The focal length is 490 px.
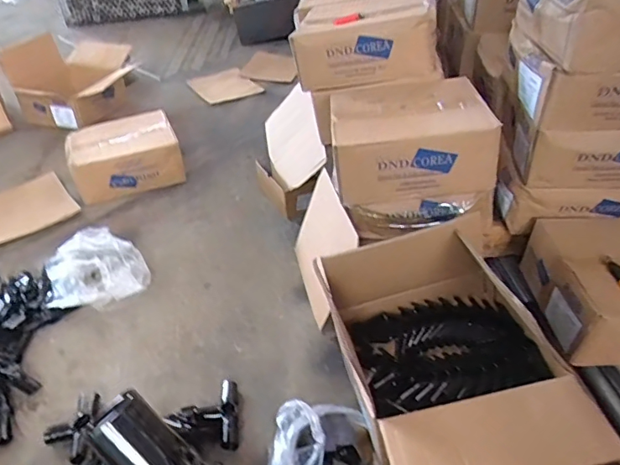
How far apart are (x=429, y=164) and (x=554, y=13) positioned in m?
0.347

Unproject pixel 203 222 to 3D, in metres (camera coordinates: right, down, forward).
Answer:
(-0.325, -0.029, 1.511)

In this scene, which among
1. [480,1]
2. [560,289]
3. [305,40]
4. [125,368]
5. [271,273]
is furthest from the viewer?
[480,1]

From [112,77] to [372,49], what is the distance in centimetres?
140.3

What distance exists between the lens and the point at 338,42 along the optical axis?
1.180 m

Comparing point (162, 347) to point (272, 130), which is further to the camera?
point (272, 130)

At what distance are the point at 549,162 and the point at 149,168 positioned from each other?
3.880 ft

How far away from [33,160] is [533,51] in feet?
5.798

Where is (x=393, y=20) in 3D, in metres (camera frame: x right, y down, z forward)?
(0.197, -0.496, 1.158)

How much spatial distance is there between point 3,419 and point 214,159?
1.103 metres

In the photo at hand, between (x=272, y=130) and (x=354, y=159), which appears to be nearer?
(x=354, y=159)

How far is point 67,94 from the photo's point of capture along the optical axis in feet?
7.019

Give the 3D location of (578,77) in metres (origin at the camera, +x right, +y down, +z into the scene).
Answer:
(0.460, -0.265, 0.840)

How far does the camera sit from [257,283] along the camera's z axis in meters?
1.286

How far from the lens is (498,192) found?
3.588 feet

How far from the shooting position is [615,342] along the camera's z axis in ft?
2.770

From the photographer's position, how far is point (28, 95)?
6.791 ft

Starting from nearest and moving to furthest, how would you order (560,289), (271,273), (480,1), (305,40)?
(560,289) → (305,40) → (271,273) → (480,1)

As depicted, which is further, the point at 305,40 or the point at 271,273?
the point at 271,273

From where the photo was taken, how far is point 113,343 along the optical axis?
43.58 inches

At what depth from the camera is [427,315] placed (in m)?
0.945

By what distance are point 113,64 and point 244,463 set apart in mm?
2142

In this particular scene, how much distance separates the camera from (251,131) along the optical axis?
2.003 metres
